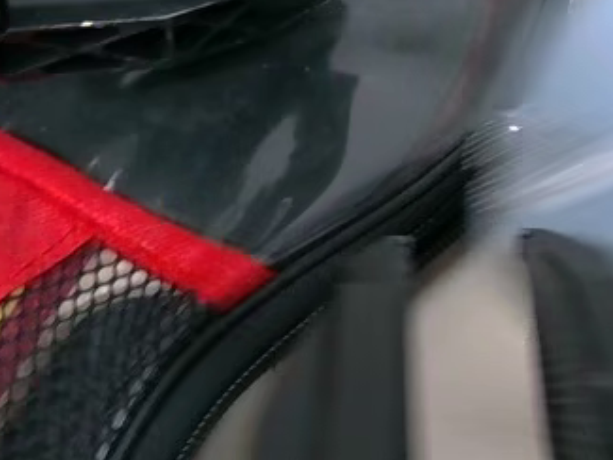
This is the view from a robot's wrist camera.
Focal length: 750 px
The estimated distance from the surface at [165, 146] to the surface at [85, 289] is 3.6 centimetres.
A string stretched from the surface at [193, 63] to the surface at [140, 168] would measure 2.8 centimetres.
The distance from the camera to the surface at [140, 168] comes out to 16.6 centimetres.
The distance from the camera to the surface at [85, 289] comes out to 17.1 centimetres.
